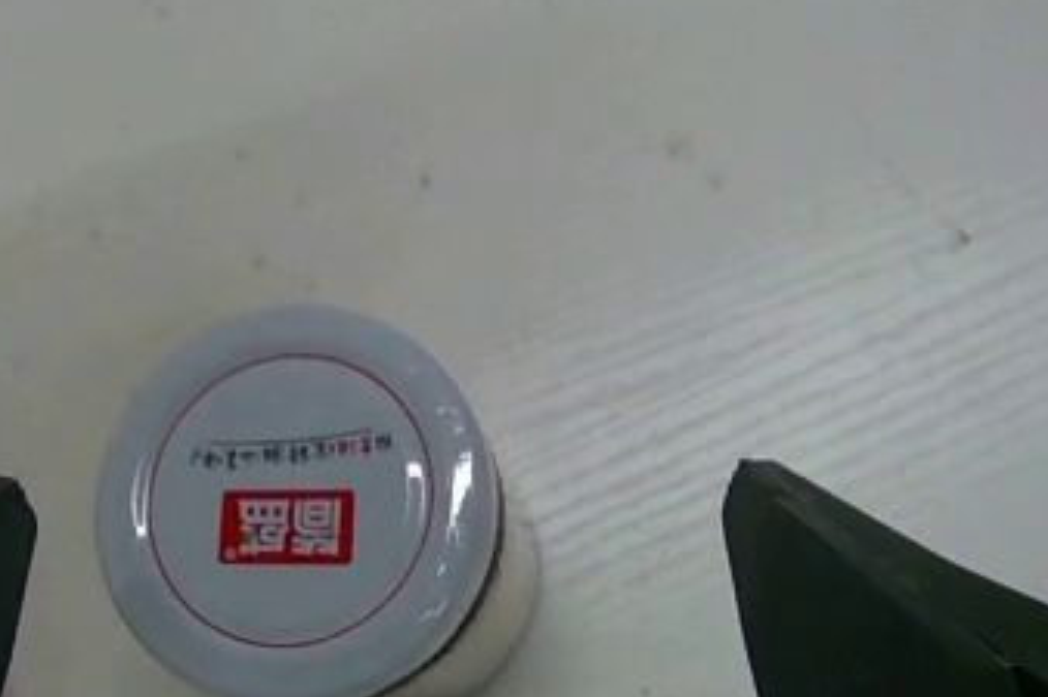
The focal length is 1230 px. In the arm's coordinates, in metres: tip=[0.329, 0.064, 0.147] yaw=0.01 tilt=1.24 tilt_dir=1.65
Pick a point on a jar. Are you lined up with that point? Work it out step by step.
Jar: pixel (317, 546)
Spot straight below the gripper: (425, 546)
Offset right in the picture ≈ -0.016 m
Offset up in the picture ≈ 0.000 m
Picture right, in the arm's axes = (cos(yaw), sin(yaw)) = (cos(0.01), sin(0.01)) = (1.000, 0.010)
Picture up, in the arm's axes = (-sin(yaw), cos(yaw)) = (-0.010, 1.000)
Move = offset right × picture right + offset up × picture up = -0.016 × (1.000, 0.010) + 0.000 × (-0.010, 1.000) = (-0.016, 0.000) m
Goal = tip + move = (0.329, 0.064) + (-0.016, 0.000) = (0.313, 0.064) m
Distance to move = √((-0.016)² + 0.000²) = 0.016 m
Lined up (within 0.02 m)? 0.016 < 0.02, so yes
